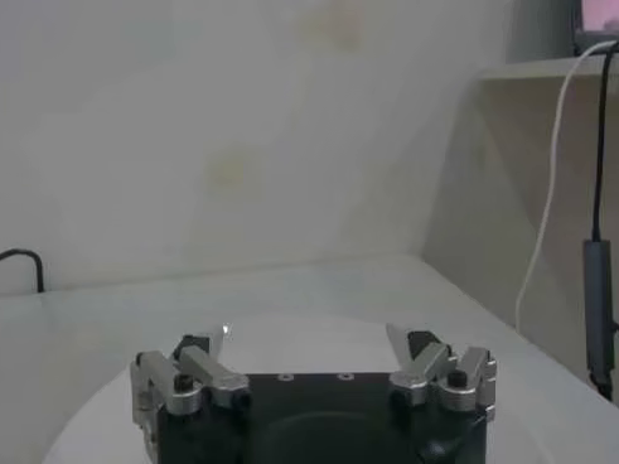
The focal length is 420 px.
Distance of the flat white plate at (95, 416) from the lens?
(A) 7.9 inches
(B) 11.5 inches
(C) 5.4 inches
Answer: B
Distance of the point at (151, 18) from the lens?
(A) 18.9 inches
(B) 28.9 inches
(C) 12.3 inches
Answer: A
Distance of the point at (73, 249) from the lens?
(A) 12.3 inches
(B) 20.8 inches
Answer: B
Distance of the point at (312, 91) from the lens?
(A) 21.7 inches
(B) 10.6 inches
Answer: A
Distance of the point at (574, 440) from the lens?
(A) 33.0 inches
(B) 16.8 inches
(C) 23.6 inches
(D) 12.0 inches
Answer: D
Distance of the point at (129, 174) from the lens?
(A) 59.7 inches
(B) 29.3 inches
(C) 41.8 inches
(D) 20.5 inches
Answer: D
